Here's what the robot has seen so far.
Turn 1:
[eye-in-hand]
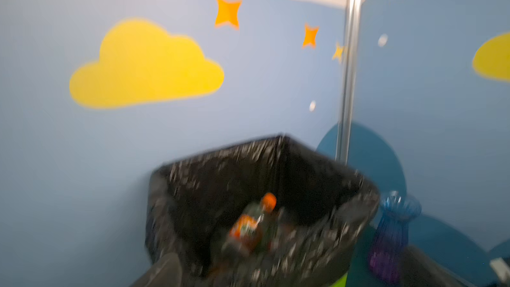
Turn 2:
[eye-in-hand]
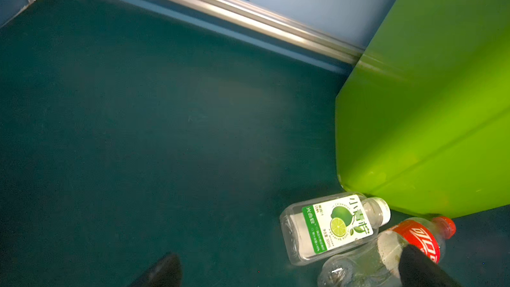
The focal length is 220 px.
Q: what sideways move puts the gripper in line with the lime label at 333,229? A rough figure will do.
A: 6 centimeters right.
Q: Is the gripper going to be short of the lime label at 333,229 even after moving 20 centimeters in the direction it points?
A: No.
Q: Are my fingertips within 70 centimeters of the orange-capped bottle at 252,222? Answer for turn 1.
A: Yes.
